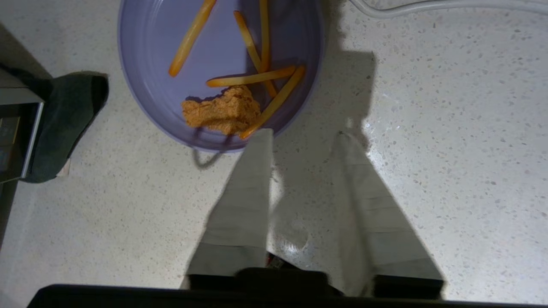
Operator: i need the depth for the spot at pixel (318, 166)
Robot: 290 millimetres.
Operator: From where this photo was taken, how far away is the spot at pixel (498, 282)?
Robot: 272 millimetres.
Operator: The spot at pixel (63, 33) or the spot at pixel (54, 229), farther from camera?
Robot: The spot at pixel (54, 229).
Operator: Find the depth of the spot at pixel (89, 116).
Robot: 313 millimetres.
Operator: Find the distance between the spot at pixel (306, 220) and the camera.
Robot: 305 millimetres.
